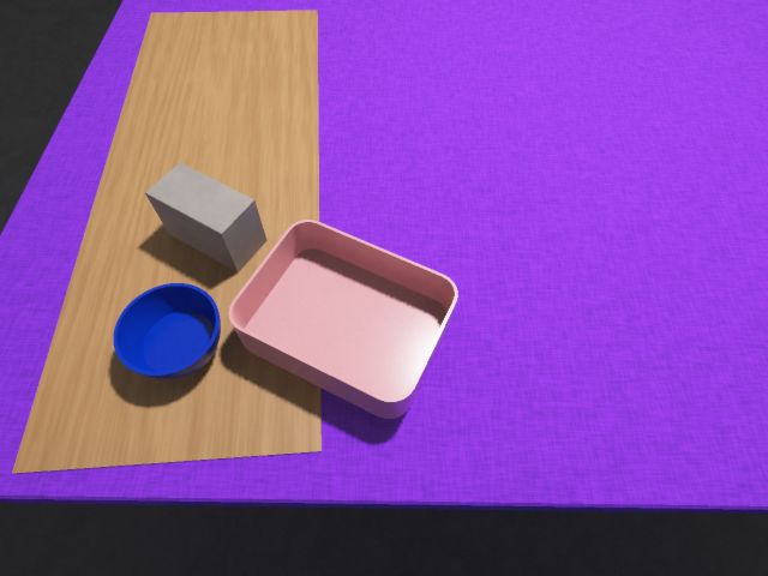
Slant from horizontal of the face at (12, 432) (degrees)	0 deg
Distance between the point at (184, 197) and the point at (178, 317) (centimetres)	10.0 centimeters
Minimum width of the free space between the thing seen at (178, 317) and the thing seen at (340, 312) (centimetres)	0.9 centimeters
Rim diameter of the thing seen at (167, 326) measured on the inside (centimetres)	7.2 centimeters
